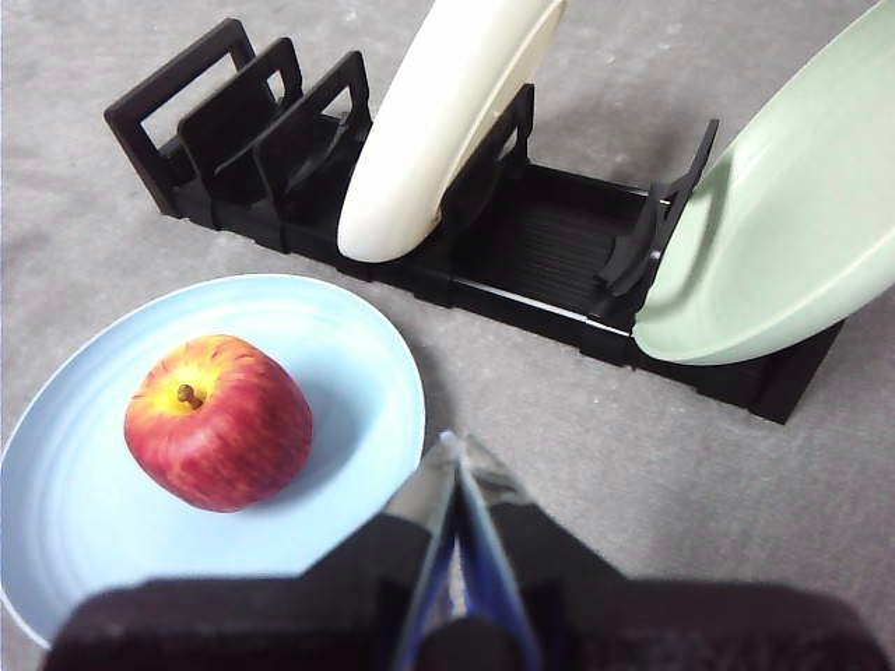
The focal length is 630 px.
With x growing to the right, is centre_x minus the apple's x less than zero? no
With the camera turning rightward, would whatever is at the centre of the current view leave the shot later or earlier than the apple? later
